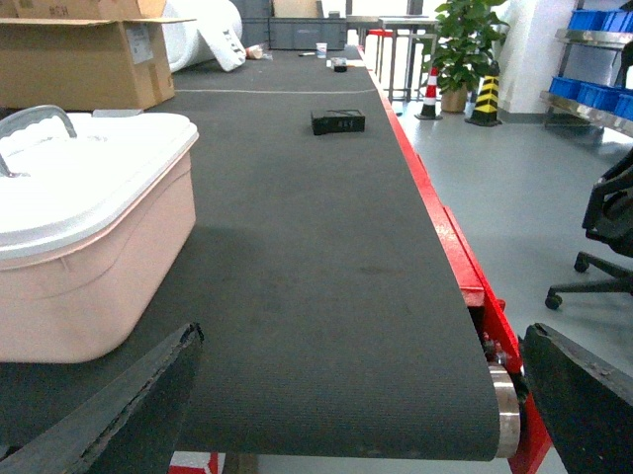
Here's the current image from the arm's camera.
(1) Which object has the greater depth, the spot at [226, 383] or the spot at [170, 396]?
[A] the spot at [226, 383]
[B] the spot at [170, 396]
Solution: A
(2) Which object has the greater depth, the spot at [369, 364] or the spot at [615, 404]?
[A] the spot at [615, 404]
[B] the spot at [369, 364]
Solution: B
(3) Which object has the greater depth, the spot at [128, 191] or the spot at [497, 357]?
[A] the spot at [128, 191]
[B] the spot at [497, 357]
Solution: B
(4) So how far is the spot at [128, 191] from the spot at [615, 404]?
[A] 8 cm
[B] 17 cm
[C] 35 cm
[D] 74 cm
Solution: C
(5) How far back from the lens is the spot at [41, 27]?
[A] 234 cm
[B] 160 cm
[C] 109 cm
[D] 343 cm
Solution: C
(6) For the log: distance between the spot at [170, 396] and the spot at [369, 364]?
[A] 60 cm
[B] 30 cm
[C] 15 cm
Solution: B
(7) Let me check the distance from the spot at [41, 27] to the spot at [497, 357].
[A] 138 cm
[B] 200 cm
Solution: A
